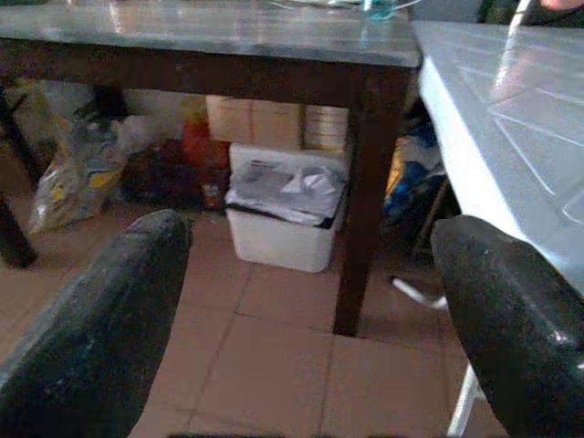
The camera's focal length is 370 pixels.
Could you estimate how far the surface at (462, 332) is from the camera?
Approximately 3.4in.

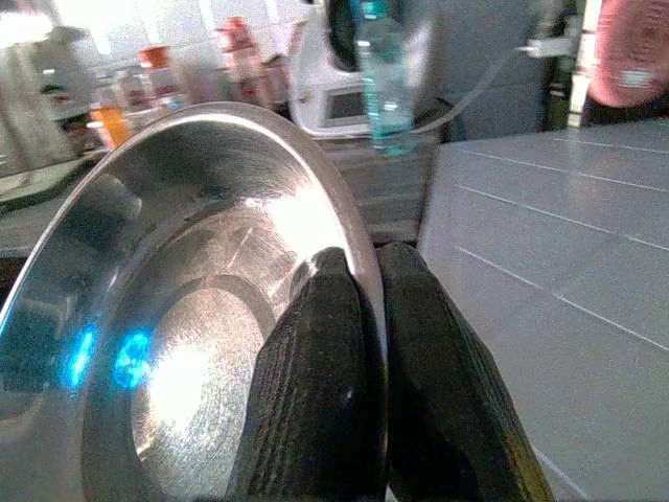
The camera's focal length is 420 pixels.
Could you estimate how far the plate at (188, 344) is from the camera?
Approximately 5.9in.

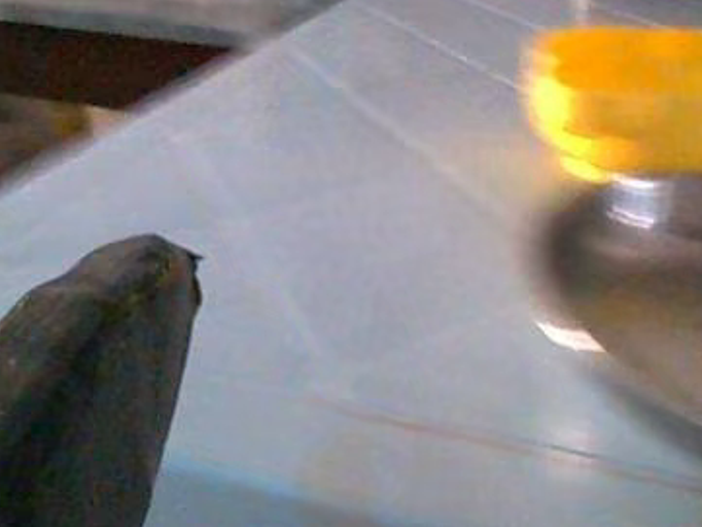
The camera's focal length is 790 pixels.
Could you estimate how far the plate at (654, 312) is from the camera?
Approximately 10.0in.

